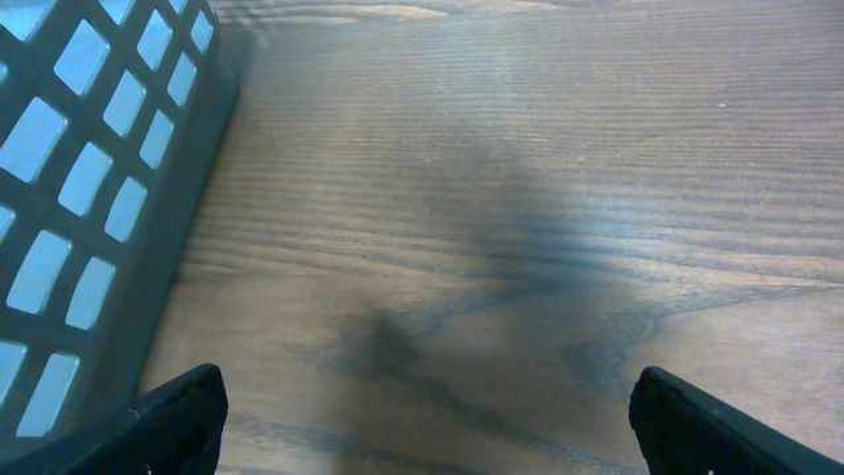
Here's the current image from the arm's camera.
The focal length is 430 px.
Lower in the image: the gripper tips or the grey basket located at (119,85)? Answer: the gripper tips
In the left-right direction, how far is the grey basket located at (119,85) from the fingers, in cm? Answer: left 12 cm
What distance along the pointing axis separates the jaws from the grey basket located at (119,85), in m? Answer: approximately 0.10 m
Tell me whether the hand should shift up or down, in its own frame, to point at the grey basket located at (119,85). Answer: up
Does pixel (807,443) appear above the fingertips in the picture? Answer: no
